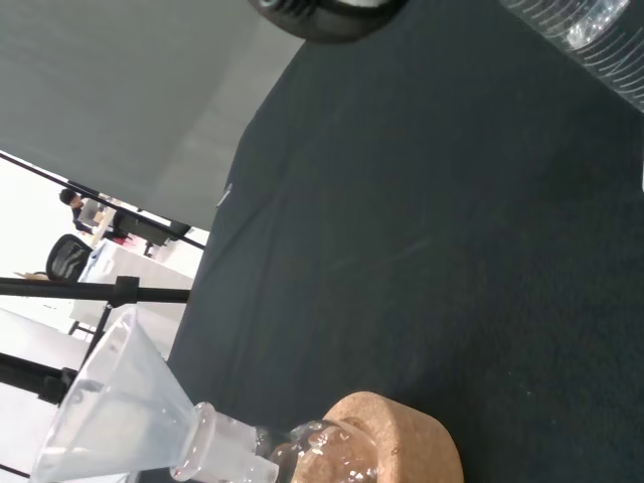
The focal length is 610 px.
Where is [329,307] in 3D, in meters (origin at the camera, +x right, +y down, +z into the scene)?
(0.003, 0.041, 0.385)

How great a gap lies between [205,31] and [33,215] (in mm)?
4485

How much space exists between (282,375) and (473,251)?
0.587ft

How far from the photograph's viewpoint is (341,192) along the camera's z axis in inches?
18.10

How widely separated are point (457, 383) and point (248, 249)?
0.41 metres

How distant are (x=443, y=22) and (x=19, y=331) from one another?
3.02m

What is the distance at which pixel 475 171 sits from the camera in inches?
11.97

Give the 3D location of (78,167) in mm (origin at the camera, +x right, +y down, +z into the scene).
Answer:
(-799, -245, 2016)

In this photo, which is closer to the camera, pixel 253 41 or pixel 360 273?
pixel 360 273

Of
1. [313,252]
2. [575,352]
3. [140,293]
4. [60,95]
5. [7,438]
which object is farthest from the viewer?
[7,438]

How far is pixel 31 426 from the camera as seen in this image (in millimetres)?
2739

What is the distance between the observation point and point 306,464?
0.728 feet

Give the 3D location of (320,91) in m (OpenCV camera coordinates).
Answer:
(-0.004, -0.162, 0.657)

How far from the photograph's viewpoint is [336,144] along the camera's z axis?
0.52 m

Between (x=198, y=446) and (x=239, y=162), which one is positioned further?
(x=239, y=162)

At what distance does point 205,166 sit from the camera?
201.3 cm

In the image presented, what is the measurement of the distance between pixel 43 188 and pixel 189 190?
4.03 m

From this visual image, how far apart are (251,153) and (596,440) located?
0.71 m

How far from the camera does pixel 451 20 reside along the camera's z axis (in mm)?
421

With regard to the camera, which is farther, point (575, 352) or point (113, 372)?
point (575, 352)

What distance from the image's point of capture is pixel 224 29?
160.5 cm

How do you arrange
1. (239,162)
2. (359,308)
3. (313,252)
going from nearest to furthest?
(359,308), (313,252), (239,162)

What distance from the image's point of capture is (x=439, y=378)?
256 mm
